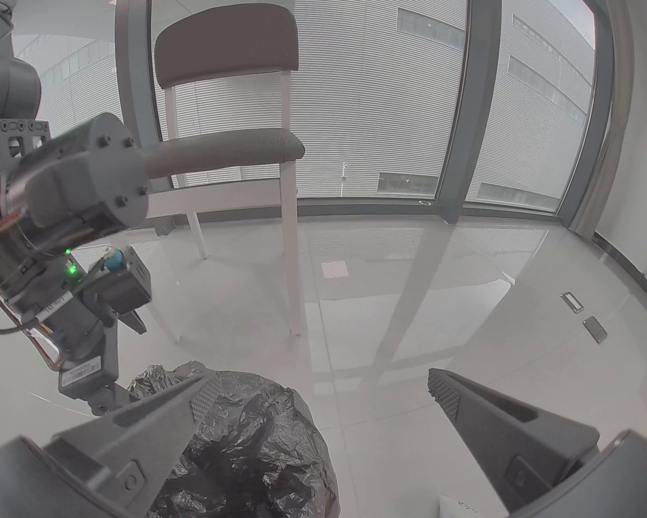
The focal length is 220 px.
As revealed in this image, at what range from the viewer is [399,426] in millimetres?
369

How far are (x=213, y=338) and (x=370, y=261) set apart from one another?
0.586 metres

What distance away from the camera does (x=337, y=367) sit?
482 mm

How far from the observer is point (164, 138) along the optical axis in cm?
79.9

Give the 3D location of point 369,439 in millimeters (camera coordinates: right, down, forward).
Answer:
(91, 355, 350)

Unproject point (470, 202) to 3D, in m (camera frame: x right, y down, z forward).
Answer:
(0.929, -0.362, 1.211)

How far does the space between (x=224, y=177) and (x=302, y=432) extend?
41.78 inches

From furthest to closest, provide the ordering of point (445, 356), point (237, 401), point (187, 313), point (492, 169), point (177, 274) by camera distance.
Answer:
1. point (492, 169)
2. point (177, 274)
3. point (187, 313)
4. point (445, 356)
5. point (237, 401)

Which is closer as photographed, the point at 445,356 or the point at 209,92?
the point at 445,356

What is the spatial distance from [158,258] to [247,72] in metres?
0.746

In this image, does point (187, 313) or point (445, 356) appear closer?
point (445, 356)

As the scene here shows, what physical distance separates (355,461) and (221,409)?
311 mm

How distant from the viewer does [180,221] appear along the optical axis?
95.2cm

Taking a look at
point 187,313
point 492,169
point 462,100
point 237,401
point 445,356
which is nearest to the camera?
point 237,401

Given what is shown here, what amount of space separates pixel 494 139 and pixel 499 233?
1.804 feet

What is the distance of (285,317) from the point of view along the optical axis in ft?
1.953

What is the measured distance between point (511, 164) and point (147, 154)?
174.7cm

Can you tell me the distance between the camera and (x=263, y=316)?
1.928 feet

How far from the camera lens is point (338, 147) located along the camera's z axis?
971mm

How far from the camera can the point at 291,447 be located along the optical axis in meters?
0.169

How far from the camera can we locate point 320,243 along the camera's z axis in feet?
2.949

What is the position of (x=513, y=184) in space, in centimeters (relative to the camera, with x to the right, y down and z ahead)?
(129.7, -51.4, 117.4)

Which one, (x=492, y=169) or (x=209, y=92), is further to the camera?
(x=492, y=169)
